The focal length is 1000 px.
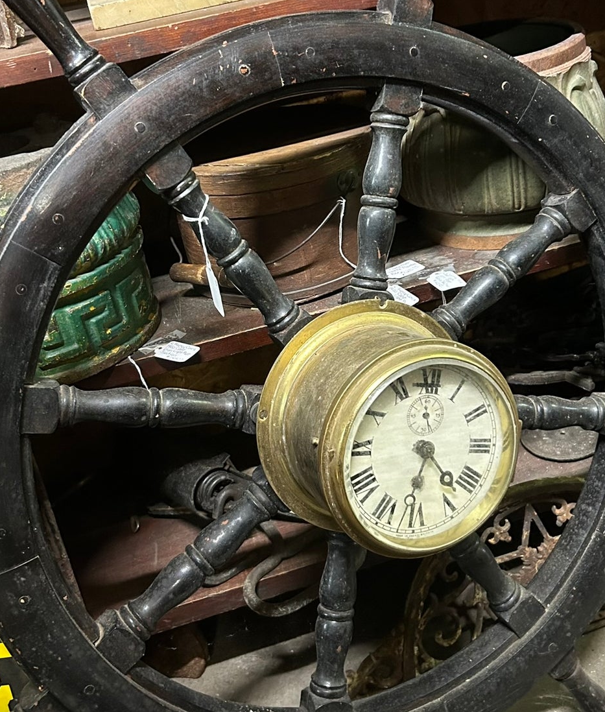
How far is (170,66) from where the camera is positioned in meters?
1.07

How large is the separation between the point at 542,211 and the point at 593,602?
1.75 feet

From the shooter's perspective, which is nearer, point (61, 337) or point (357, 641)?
point (61, 337)

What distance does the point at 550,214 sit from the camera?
4.04 feet

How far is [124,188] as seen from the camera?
1074 millimetres

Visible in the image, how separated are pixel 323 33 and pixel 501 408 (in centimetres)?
46

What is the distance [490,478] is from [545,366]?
723mm

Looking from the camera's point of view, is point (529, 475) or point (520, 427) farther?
point (529, 475)

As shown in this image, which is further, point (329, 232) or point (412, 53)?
point (329, 232)

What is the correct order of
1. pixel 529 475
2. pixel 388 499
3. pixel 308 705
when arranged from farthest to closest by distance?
pixel 529 475, pixel 308 705, pixel 388 499

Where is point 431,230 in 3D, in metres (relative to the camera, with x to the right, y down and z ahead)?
(0.21, -0.20, 1.62)

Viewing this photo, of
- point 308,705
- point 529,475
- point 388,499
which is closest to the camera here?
point 388,499

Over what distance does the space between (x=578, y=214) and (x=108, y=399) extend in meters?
0.61

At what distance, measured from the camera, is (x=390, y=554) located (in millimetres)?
1094

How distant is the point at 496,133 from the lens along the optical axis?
48.2 inches

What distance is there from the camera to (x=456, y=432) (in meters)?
1.10

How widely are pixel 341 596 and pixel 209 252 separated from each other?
1.49 ft

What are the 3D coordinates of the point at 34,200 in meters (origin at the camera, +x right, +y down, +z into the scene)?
(-0.28, -0.16, 1.03)

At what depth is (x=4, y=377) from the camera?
104cm

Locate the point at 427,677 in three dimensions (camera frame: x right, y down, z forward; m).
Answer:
(0.16, 0.43, 1.31)

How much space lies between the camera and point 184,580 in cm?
117

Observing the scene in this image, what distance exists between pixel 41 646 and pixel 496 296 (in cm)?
67

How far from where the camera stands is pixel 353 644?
1.75 m
